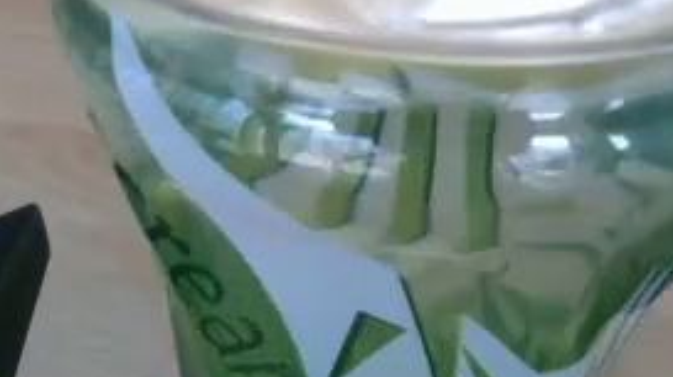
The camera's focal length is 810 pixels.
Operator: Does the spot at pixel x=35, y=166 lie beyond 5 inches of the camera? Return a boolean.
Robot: True
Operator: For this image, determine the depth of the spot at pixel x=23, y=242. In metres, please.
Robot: 0.108 metres
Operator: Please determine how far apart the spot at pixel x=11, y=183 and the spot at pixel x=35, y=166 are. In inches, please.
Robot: 0.5 inches
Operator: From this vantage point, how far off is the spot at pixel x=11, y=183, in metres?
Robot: 0.293 metres
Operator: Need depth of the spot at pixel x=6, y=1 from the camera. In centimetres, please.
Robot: 41.1 centimetres
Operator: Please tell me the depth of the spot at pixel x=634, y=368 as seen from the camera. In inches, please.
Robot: 9.0 inches
